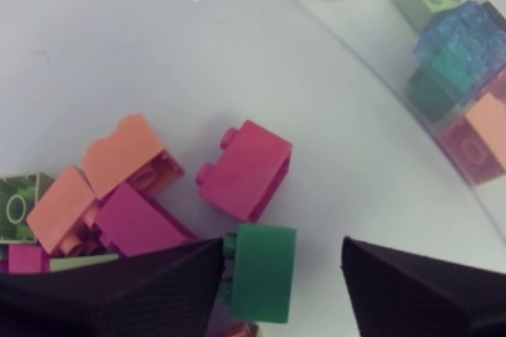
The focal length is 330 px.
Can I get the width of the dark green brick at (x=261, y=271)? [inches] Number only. 0.7
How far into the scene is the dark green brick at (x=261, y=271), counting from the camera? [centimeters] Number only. 10.3
